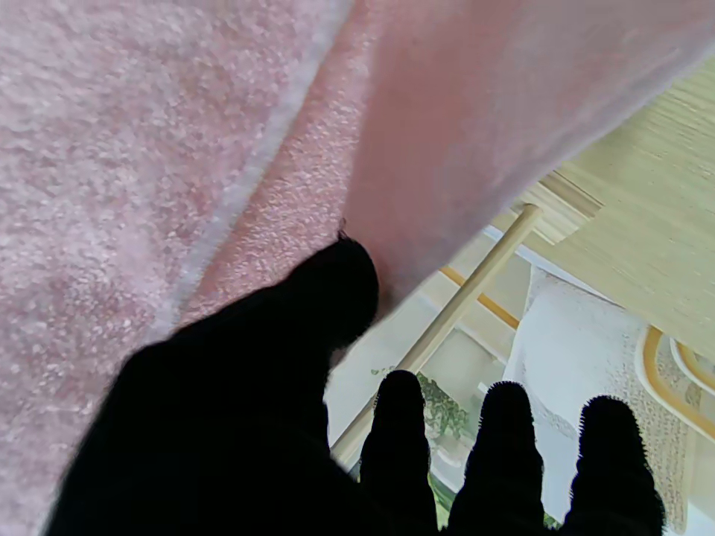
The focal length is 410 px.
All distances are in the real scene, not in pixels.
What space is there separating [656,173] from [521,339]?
293 mm

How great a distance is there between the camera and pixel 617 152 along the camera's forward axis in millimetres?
221

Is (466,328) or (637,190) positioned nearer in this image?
(637,190)

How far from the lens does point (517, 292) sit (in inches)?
19.12

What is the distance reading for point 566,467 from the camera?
1.385 feet

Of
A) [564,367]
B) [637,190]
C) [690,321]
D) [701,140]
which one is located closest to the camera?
[701,140]

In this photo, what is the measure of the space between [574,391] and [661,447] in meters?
0.088

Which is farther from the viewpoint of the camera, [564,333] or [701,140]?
[564,333]

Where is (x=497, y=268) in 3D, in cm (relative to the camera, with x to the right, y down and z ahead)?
(11.2, 0.0, 32.6)

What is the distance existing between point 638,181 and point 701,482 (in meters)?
0.332

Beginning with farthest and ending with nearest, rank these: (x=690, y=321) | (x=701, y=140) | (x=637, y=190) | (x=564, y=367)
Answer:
(x=564, y=367), (x=690, y=321), (x=637, y=190), (x=701, y=140)

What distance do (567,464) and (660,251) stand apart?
10.74 inches

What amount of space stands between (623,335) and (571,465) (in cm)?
14.6

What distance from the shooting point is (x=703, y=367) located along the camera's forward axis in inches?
12.90

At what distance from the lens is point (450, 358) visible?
47.1cm

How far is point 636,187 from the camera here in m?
0.231

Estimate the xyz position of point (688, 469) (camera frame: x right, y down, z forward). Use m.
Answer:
(0.313, 0.191, 0.379)

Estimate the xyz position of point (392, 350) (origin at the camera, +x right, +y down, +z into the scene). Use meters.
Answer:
(0.043, 0.097, 0.482)

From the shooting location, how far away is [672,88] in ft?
0.567

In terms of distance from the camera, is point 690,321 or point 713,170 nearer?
point 713,170

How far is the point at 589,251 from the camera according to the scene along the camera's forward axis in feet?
1.028

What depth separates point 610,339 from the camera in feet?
1.378

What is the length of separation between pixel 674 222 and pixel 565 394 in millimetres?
259
